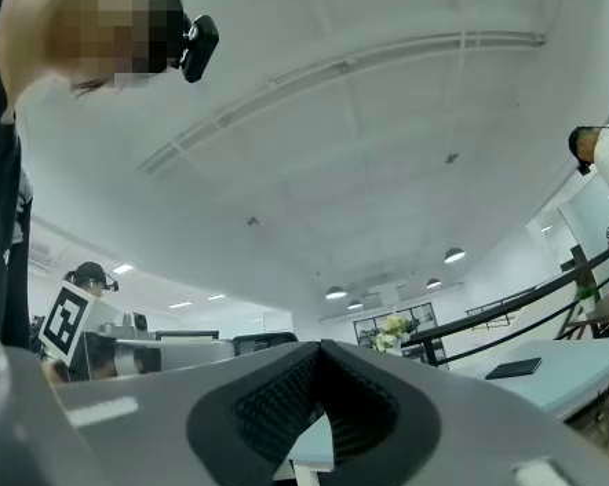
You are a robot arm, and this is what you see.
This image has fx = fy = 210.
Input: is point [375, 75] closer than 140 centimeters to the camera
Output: No
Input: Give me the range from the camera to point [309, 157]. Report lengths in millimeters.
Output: 3043 millimeters
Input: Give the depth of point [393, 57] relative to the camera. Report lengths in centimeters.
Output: 166.0 centimeters
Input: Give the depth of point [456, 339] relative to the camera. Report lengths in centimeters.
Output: 539.4 centimeters
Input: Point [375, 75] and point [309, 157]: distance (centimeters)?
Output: 147.6 centimeters
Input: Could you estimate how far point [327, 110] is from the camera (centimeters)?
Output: 240.9 centimeters
